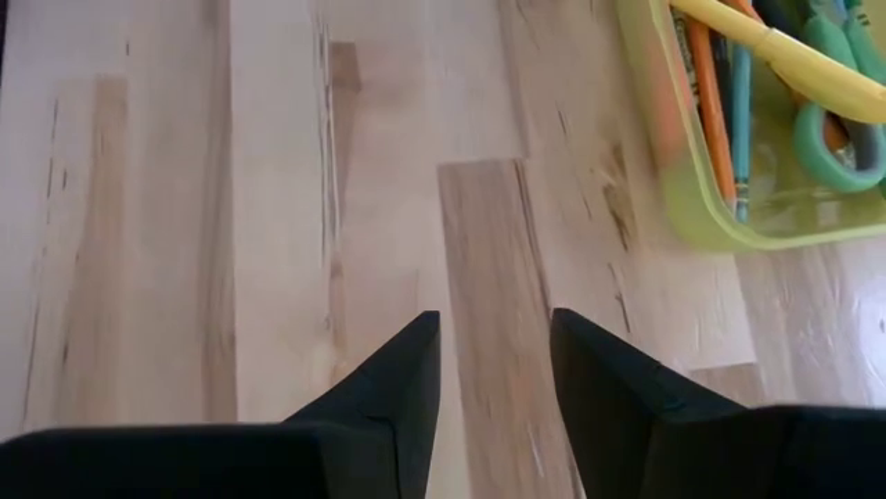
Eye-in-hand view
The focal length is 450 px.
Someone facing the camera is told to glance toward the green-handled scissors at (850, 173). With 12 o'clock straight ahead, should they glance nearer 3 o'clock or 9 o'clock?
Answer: 9 o'clock.
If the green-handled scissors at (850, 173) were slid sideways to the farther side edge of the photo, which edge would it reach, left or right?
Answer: Left.
